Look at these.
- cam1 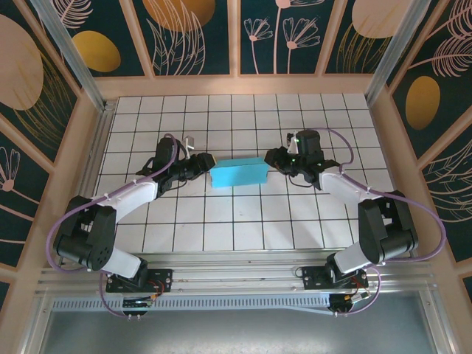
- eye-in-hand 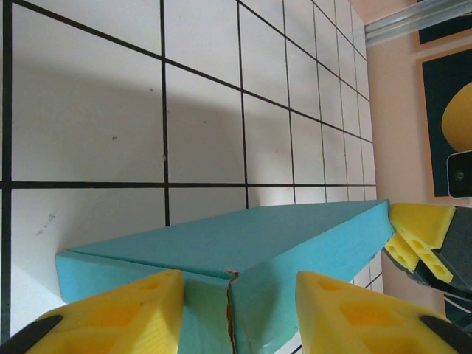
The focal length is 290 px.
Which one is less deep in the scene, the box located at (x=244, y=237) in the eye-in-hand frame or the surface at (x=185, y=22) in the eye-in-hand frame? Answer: The box located at (x=244, y=237) in the eye-in-hand frame is closer.
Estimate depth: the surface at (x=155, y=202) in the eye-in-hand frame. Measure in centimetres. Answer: 21.6 centimetres from the camera.
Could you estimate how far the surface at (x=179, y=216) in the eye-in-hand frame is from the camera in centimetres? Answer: I'd say 23.2 centimetres.
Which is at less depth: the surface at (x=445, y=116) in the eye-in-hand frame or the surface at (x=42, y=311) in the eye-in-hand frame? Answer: The surface at (x=42, y=311) in the eye-in-hand frame.
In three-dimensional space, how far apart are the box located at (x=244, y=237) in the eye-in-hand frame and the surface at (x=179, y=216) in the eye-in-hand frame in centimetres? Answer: roughly 10.4 centimetres
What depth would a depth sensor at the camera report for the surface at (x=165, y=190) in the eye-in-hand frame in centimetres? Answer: 22.4 centimetres or so.
